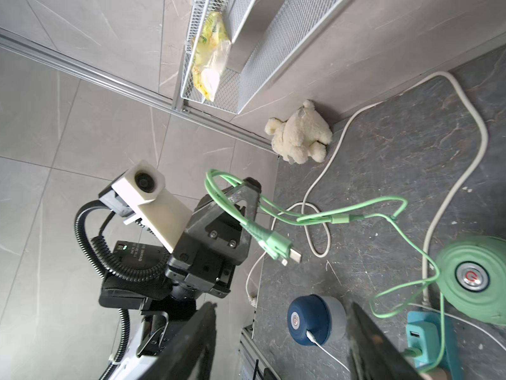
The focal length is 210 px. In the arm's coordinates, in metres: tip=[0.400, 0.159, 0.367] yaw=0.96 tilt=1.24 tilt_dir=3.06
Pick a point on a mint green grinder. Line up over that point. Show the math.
Mint green grinder: pixel (493, 284)
Where the gripper would land: (479, 313)
Gap right in the image ≈ 0.019 m
Gap up in the image ≈ 0.023 m
Image right, in the arm's axes = (cos(yaw), sin(yaw)) = (cos(0.96), sin(0.96)) = (0.574, 0.819)
Image up, in the arm's axes = (-sin(yaw), cos(yaw)) = (-0.819, 0.574)
Move = gap right * image right + gap up * image up = 0.019 * (0.574, 0.819) + 0.023 * (-0.819, 0.574) = (-0.008, 0.029) m
Target = tip + move = (0.400, 0.159) + (-0.008, 0.029) = (0.392, 0.188) m
Distance to move = sqrt((-0.008)^2 + 0.029^2) = 0.030 m
Lined up already (within 0.02 m)? 0.030 >= 0.02, so no
